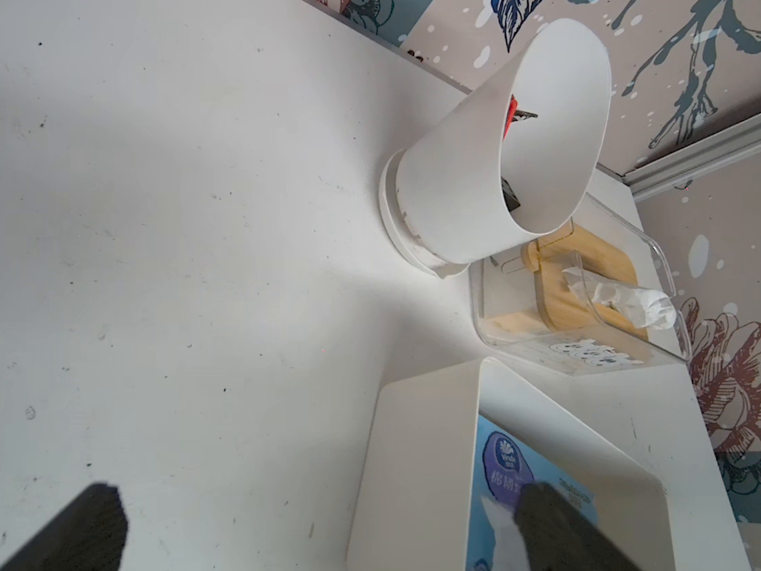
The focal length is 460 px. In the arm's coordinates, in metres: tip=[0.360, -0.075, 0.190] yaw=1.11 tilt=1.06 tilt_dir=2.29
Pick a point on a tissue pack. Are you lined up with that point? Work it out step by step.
Tissue pack: pixel (500, 464)
Spot straight below the gripper: (118, 496)
Gap right in the image ≈ 0.213 m
Gap up in the image ≈ 0.016 m
Image right, in the arm's axes = (cos(yaw), sin(yaw)) = (cos(1.11), sin(1.11)) = (0.445, 0.896)
Image up, in the arm's axes = (-sin(yaw), cos(yaw)) = (-0.896, 0.445)
Move = gap right · image right + gap up · image up = 0.213 · (0.445, 0.896) + 0.016 · (-0.896, 0.445) = (0.080, 0.198) m
Goal = tip + move = (0.360, -0.075) + (0.080, 0.198) = (0.440, 0.123) m
Distance to move = √(0.080² + 0.198²) = 0.214 m
Lined up (within 0.02 m)? 0.214 ≥ 0.02, so no
